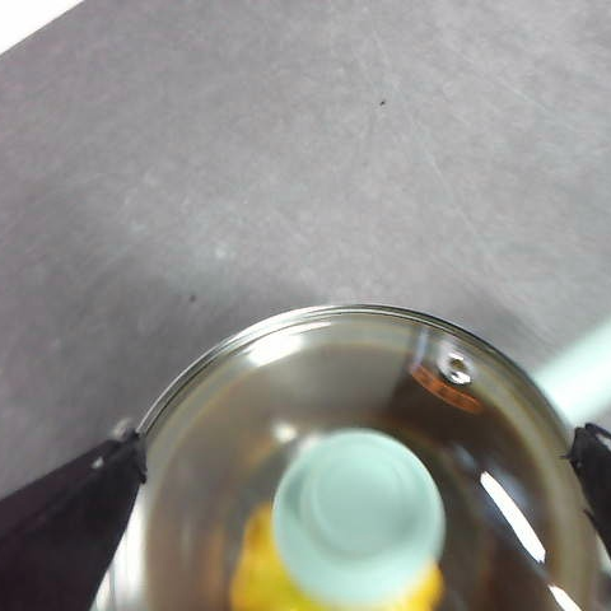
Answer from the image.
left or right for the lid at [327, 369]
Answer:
Pretty sure it's left.
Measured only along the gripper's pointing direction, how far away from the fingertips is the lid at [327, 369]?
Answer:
I'd say 8.9 cm.
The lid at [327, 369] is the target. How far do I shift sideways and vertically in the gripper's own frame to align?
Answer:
The alignment correction needed for the lid at [327, 369] in the gripper's own frame is 1.3 cm to the left and 2.7 cm down.
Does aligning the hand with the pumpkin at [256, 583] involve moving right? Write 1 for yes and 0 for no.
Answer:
0
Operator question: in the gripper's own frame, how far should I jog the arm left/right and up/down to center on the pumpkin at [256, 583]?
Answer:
It's 3.6 cm to the left and 8.4 cm down.
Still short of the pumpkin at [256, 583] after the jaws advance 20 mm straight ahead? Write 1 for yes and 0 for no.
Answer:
1
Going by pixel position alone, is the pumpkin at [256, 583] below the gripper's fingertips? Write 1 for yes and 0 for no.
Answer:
1.
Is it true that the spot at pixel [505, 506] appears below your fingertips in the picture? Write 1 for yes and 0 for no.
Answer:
1.
